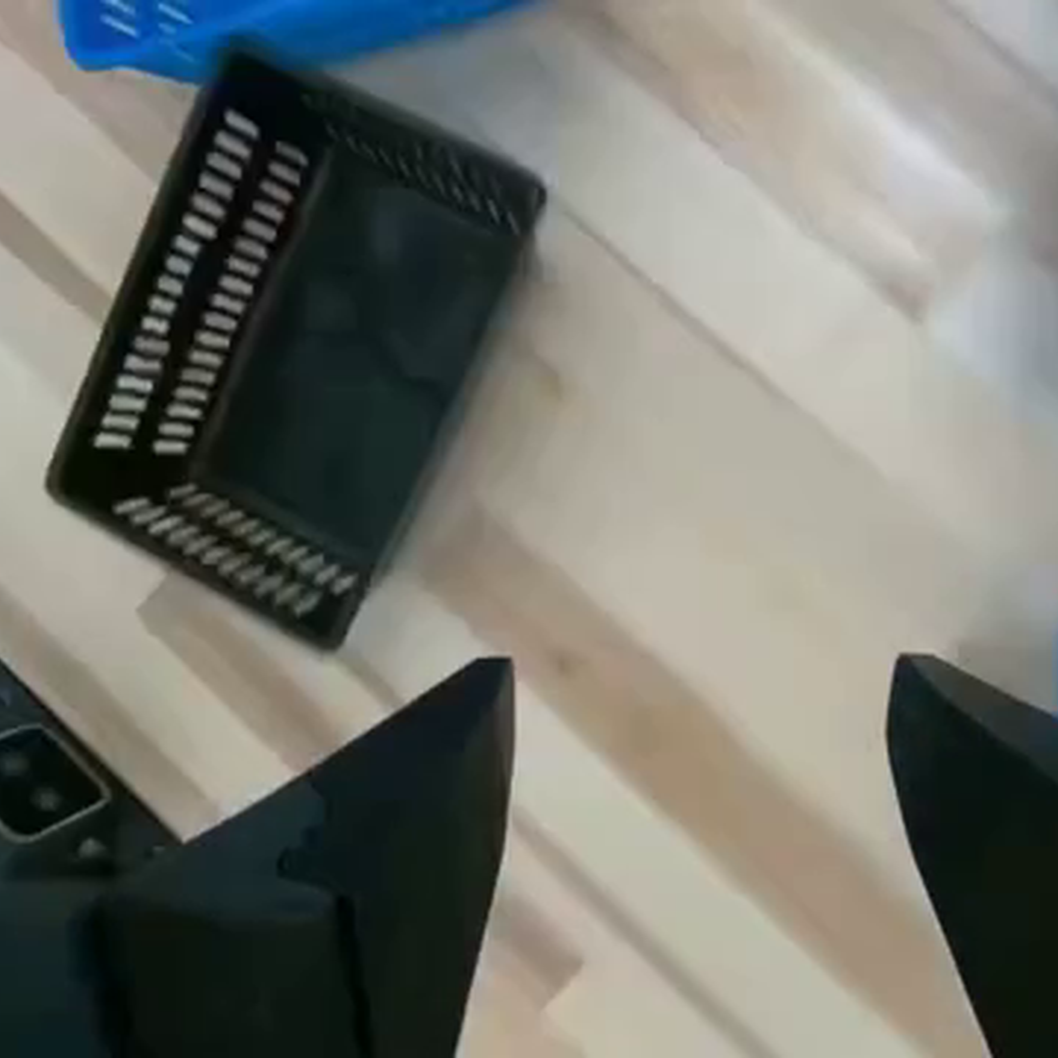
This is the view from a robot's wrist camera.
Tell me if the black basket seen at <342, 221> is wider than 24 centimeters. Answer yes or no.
No.

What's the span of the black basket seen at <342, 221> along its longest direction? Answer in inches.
6.2

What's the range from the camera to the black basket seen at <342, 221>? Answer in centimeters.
33.7

